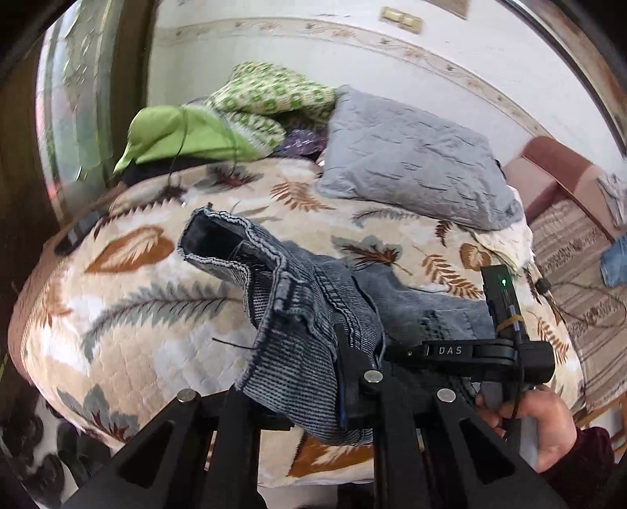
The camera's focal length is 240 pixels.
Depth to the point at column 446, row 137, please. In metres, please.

0.583

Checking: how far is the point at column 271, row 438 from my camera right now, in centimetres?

19.0

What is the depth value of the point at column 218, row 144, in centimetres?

48.8

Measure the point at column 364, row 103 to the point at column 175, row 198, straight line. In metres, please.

0.577

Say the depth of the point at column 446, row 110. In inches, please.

29.8

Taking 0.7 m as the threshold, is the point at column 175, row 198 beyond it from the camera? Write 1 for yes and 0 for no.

0

